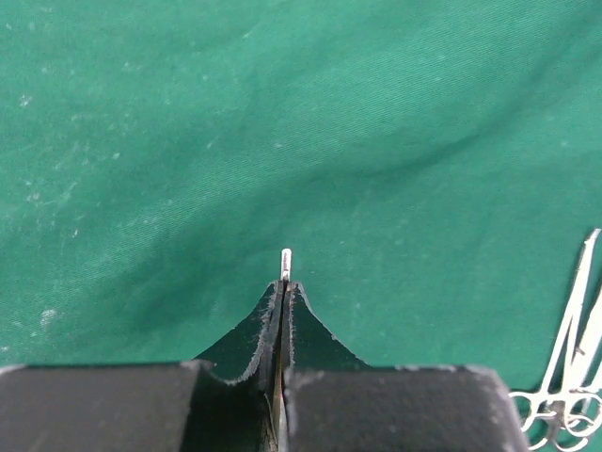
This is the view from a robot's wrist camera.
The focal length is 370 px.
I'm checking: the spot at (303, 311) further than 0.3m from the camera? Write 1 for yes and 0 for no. 0
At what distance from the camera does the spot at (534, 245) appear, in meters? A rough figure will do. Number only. 0.18
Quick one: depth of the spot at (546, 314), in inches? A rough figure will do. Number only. 8
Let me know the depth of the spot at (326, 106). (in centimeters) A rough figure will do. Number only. 15
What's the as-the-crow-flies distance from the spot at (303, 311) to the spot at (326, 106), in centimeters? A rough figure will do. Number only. 8
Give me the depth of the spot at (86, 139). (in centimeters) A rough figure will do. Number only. 14
